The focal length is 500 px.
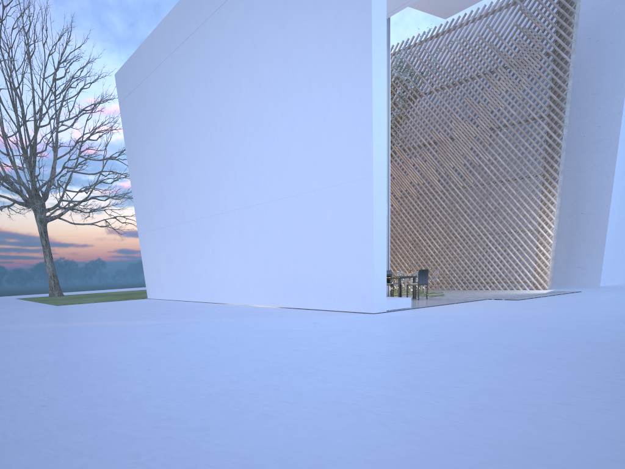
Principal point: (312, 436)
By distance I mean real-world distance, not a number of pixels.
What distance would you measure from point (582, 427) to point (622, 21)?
884cm

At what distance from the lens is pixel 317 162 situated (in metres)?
5.82

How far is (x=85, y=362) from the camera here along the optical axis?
3.42m

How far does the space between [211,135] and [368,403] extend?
7285 mm

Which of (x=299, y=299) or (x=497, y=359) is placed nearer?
(x=497, y=359)

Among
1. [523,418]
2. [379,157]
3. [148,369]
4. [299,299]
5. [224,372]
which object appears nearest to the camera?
[523,418]

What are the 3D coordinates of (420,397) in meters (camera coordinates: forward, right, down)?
(2.13, 0.46, -0.16)

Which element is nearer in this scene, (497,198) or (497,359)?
(497,359)

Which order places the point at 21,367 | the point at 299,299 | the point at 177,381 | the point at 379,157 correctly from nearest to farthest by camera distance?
the point at 177,381
the point at 21,367
the point at 379,157
the point at 299,299

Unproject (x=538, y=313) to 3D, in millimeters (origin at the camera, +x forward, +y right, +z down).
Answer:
(4915, 2207, -1203)

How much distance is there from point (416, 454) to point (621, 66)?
9019mm

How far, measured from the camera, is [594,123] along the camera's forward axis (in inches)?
306

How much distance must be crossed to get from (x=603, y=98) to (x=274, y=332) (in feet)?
23.2

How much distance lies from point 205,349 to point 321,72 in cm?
382

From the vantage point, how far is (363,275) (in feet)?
18.5

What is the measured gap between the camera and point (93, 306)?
9772 mm

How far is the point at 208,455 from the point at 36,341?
4.00 metres

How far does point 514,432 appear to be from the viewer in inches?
65.3

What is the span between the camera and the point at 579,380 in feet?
7.47

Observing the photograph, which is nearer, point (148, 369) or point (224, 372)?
point (224, 372)

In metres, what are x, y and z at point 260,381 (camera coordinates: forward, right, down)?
(2.58, -0.27, -0.28)

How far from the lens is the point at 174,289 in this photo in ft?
33.2

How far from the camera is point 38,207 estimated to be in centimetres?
1486
